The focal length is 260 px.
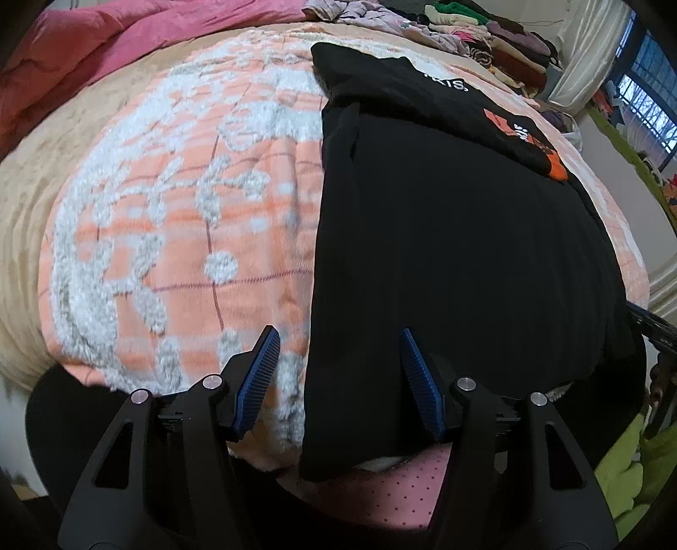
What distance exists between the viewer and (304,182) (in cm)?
14.9

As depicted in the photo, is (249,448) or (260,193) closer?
(249,448)

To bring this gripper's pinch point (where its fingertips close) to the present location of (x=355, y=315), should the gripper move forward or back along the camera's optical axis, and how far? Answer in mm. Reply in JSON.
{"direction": "back", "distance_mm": 18}

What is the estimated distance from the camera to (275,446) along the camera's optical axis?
96 mm

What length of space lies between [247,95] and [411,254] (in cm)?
20.8

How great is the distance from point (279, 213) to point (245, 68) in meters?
0.25

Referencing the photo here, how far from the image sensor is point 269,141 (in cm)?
15.3

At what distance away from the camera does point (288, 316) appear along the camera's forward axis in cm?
11.9

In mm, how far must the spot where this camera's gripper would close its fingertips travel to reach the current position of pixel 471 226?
108

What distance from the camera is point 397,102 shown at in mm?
188

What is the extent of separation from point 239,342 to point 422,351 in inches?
3.18

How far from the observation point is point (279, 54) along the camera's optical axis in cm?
25.2

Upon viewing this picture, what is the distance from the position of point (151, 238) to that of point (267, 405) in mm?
106

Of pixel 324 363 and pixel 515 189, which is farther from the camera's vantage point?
pixel 515 189

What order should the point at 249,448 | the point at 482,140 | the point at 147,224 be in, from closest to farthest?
the point at 249,448 < the point at 147,224 < the point at 482,140

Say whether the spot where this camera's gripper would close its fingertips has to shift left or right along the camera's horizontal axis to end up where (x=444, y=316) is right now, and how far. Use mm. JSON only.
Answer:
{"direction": "right", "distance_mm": 53}

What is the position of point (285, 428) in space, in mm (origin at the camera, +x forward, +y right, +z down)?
(99, -24, 71)

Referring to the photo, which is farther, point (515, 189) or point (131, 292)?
point (515, 189)

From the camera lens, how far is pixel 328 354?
10.5cm

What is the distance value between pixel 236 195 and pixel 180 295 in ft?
0.21

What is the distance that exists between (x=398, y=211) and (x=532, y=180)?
197 millimetres

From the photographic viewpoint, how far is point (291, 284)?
0.12 meters

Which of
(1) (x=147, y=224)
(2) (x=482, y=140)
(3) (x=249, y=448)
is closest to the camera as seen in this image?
(3) (x=249, y=448)

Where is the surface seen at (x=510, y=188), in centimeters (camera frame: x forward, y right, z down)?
(18.5, 15.2, -7.2)

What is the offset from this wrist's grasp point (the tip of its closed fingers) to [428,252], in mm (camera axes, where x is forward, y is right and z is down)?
(3, 48, -44)

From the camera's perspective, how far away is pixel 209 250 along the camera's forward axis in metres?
0.12

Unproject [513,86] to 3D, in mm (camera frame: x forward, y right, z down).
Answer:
(1158, 1225, -1274)
